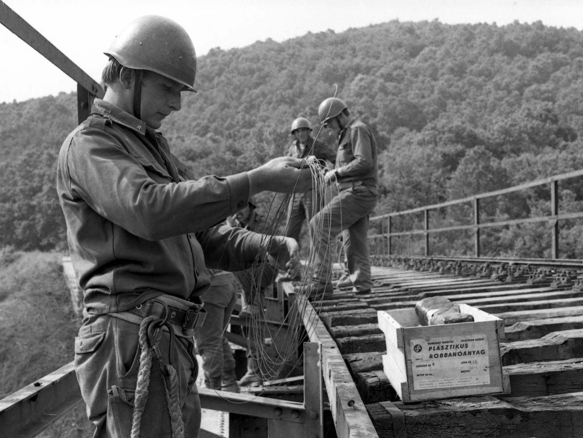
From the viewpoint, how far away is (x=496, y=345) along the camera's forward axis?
8.02 ft

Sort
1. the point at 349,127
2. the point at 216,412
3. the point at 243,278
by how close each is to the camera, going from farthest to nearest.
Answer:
the point at 216,412 → the point at 349,127 → the point at 243,278

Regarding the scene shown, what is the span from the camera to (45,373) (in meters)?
28.9

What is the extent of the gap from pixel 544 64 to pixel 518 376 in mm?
83531

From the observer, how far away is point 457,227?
459 inches

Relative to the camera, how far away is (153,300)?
6.35ft

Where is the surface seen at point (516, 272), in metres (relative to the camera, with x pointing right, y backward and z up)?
(2.83, -7.65, -0.67)

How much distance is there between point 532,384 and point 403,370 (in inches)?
26.8

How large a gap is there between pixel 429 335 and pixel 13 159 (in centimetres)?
7027

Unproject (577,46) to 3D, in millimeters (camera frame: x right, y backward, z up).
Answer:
(37370, -79698, 22527)

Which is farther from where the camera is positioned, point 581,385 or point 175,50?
point 581,385

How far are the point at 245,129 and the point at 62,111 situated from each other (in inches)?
963

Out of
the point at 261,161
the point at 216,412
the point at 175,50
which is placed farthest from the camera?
the point at 261,161

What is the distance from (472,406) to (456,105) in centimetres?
7794

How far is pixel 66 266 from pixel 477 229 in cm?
3087

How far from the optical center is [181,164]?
10.7ft

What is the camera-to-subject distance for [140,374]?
1.84m

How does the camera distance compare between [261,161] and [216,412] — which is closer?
[216,412]

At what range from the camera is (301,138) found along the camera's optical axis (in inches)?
289

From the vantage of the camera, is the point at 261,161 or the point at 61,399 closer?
the point at 61,399

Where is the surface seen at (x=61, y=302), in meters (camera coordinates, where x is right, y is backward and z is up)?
(-14.32, -37.69, -5.20)

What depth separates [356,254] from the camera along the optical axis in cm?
655

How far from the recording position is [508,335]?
365 cm
